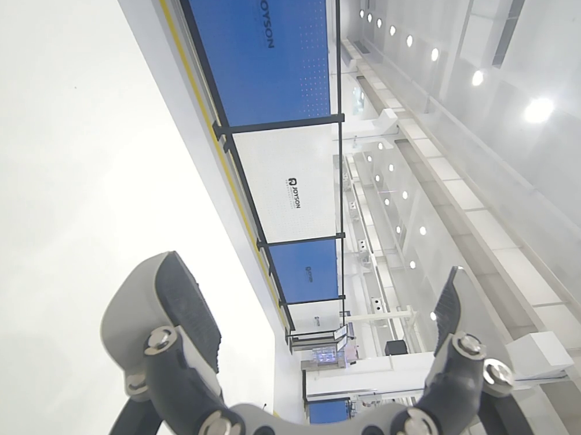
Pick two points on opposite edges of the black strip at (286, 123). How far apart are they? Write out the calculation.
True size ≈ 103.7 cm
Endpoints: (220, 131), (344, 117)
Size in pixels = √((344 - 220)² + (131 - 117)²) = 125 px
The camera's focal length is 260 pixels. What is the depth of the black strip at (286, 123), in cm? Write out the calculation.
Depth = focal length × true size / size in pixels = 260 × 103.7 / 125 = 215.7 cm
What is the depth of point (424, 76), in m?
4.964
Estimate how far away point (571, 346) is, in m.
2.895
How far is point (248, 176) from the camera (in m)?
2.477
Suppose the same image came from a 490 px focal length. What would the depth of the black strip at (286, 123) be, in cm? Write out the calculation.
Depth = focal length × true size / size in pixels = 490 × 103.7 / 125 = 406.5 cm
